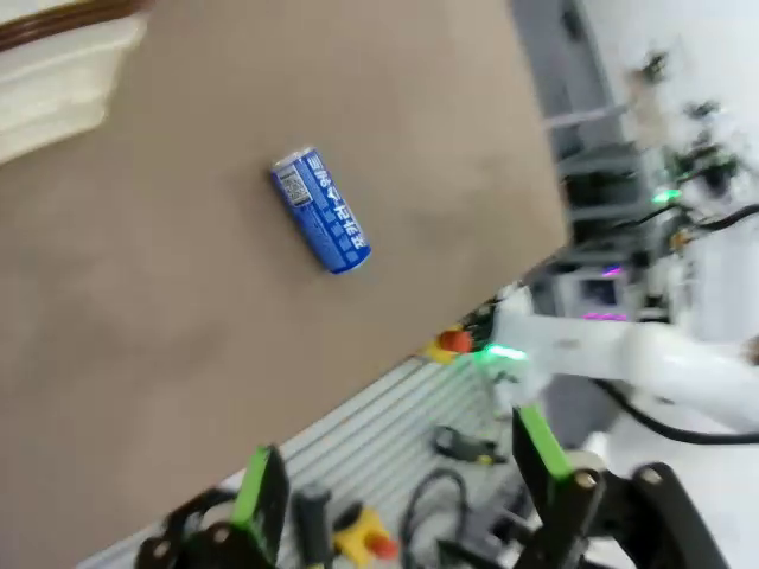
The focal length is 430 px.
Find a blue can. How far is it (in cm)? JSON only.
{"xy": [301, 177], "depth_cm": 42.6}
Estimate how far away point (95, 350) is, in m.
0.320
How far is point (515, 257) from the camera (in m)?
0.840
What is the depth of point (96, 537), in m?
0.306
